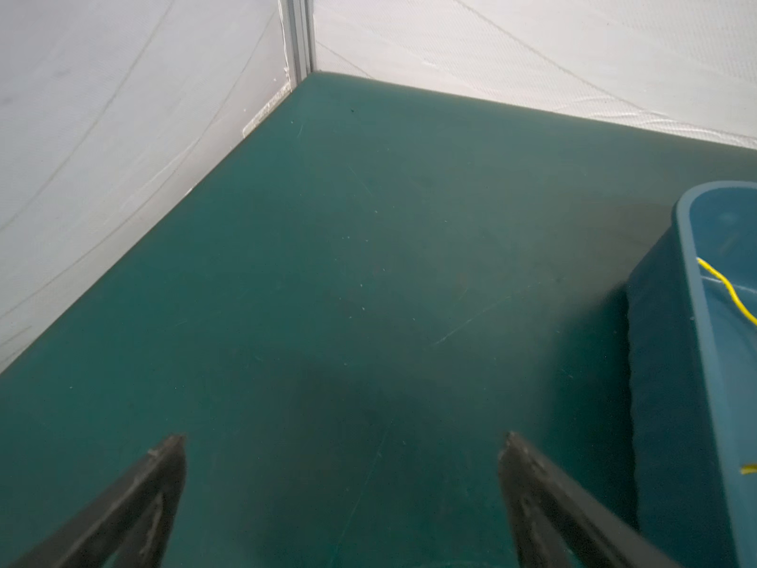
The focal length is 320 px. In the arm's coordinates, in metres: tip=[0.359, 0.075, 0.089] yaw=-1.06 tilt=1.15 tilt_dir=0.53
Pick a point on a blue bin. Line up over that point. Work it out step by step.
Blue bin: pixel (716, 377)
Spot straight below the gripper: (342, 496)
Offset right in the image ≈ 0.153 m
Offset up in the image ≈ 0.030 m
Image right, in the arm's axes = (cos(yaw), sin(yaw)) = (cos(-1.06), sin(-1.06)) = (0.489, -0.872)
Image up, in the arm's axes = (-sin(yaw), cos(yaw)) = (0.872, 0.489)
Move = offset right × image right + offset up × image up = 0.153 × (0.489, -0.872) + 0.030 × (0.872, 0.489) = (0.101, -0.119) m
New position = tip + move = (0.359, 0.075) + (0.101, -0.119) = (0.460, -0.044) m
Distance to move = √(0.101² + (-0.119)²) = 0.156 m
Already lined up (within 0.02 m)? 0.156 ≥ 0.02, so no
